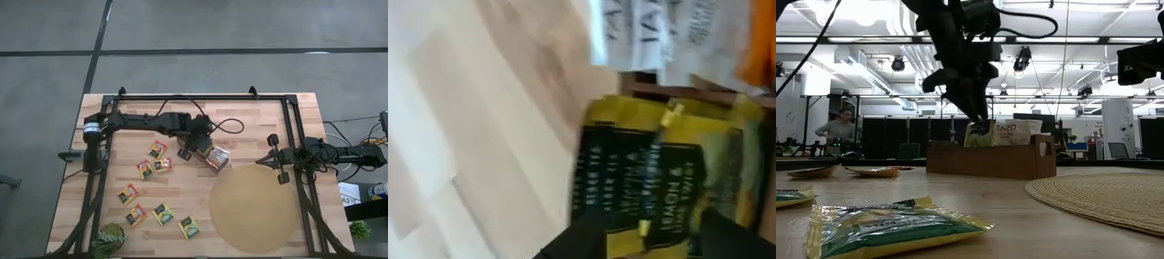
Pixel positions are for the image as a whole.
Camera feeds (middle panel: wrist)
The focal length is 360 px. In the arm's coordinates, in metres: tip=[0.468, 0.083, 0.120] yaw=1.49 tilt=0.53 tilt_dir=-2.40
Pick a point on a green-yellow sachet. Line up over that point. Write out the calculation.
Green-yellow sachet: at (667, 185)
Where the gripper would land: (678, 215)
Offset right in the picture: about -0.004 m
Offset up in the picture: about 0.011 m
Picture right, in the arm's axes = (cos(yaw), sin(yaw)) = (cos(1.49), sin(1.49)) = (0.081, 0.997)
Picture up, in the arm's axes = (-sin(yaw), cos(yaw)) = (-0.997, 0.081)
Move = offset right * picture right + offset up * picture up = -0.004 * (0.081, 0.997) + 0.011 * (-0.997, 0.081) = (-0.011, -0.003) m
Goal = tip + move = (0.468, 0.083) + (-0.011, -0.003) = (0.457, 0.080) m
Distance to move = sqrt((-0.011)^2 + (-0.003)^2) = 0.011 m
Already lined up (within 0.02 m)? 0.011 < 0.02, so yes
